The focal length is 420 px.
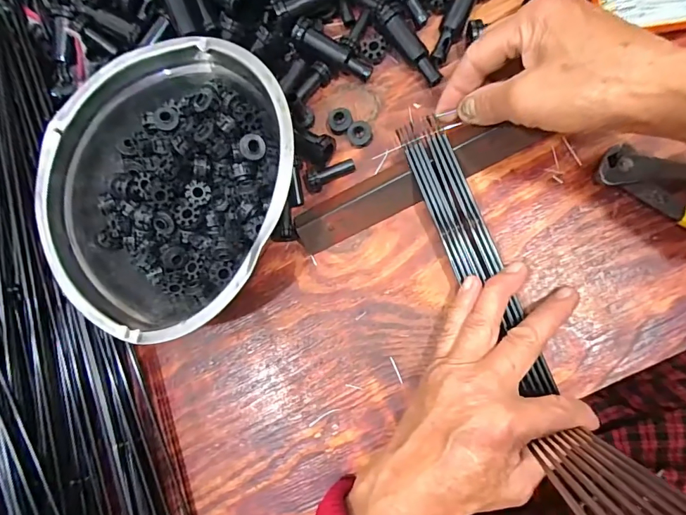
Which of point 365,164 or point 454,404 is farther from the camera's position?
point 365,164

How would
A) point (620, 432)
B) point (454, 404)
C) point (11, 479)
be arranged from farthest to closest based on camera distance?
1. point (620, 432)
2. point (11, 479)
3. point (454, 404)

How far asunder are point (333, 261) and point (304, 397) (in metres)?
0.10

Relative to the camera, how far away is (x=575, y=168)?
30.7 centimetres

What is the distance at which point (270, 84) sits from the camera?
0.946 feet

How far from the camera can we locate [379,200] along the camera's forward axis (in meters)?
0.32

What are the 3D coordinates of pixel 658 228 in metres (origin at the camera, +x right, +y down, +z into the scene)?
(0.214, -0.019, 0.293)

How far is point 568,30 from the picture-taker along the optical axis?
22.6 centimetres

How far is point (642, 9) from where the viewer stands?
313mm

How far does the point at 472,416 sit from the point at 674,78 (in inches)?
7.77

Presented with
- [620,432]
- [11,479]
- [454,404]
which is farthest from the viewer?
[620,432]

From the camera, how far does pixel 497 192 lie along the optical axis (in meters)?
0.31

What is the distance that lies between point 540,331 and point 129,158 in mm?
328

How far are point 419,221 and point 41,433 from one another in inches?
12.53

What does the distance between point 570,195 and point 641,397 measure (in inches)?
11.88

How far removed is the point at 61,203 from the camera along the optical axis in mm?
309

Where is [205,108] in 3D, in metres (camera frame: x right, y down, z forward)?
(-0.104, -0.112, 0.320)

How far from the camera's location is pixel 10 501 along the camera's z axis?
0.936 ft

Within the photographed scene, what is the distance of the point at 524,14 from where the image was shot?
0.796ft

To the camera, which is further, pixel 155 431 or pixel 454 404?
pixel 155 431

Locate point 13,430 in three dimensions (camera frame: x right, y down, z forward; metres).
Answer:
(-0.233, 0.123, 0.287)

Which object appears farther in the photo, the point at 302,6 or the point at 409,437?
the point at 302,6

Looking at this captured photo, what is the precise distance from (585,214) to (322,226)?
18.7cm
